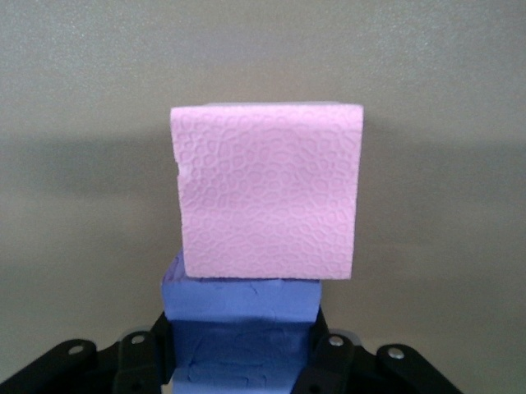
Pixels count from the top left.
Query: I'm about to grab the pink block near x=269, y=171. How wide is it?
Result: Approximately 58 mm
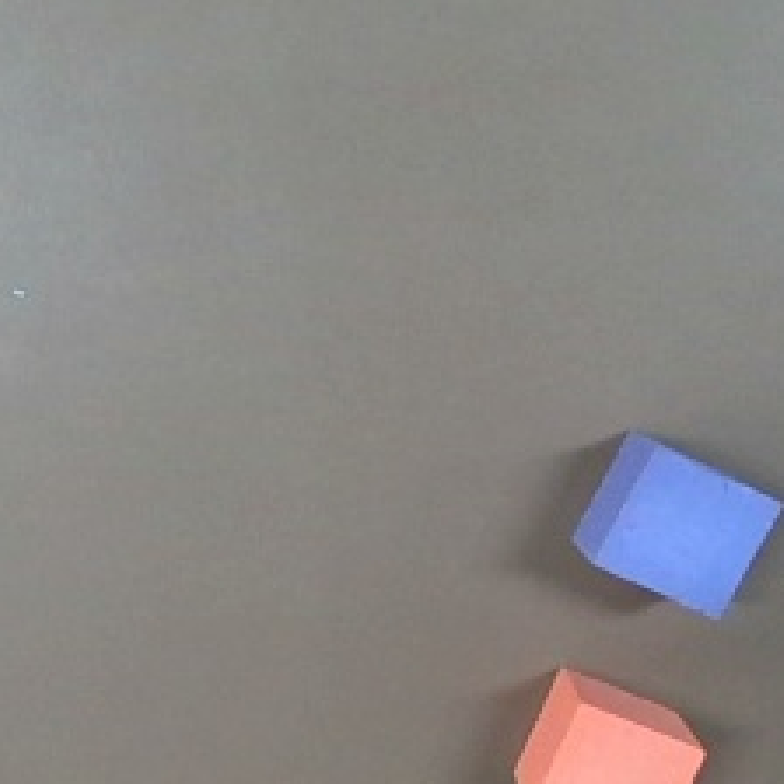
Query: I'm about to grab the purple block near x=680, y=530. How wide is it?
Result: Approximately 72 mm
